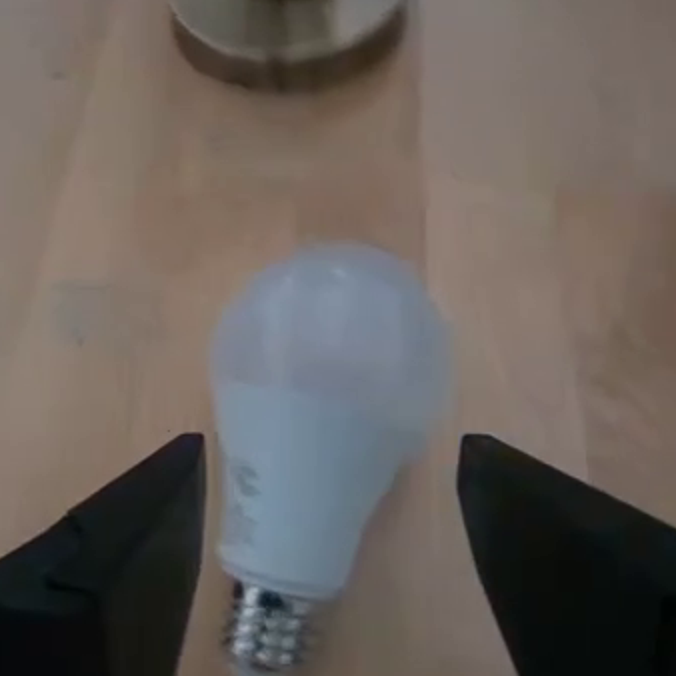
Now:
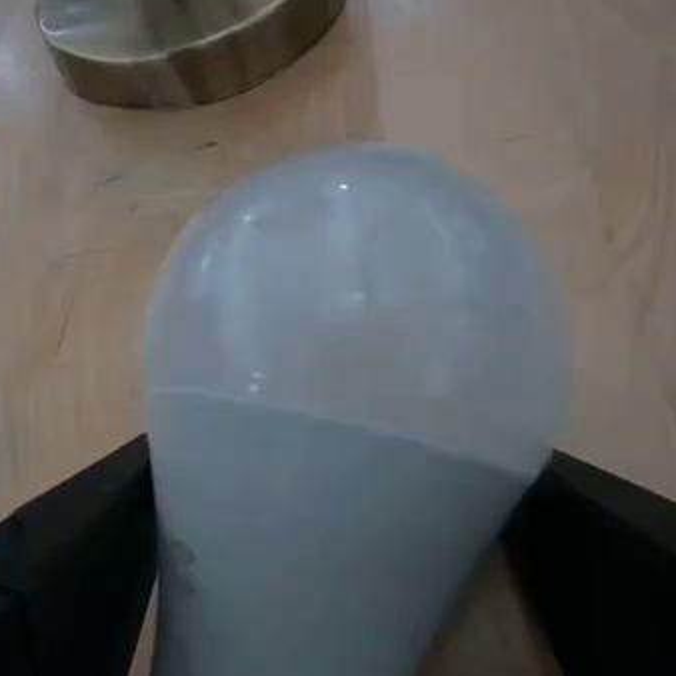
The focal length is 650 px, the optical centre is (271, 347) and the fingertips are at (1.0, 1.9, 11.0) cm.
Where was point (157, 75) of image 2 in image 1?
[252, 68]
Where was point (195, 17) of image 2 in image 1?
[287, 28]
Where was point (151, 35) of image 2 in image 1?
[250, 32]
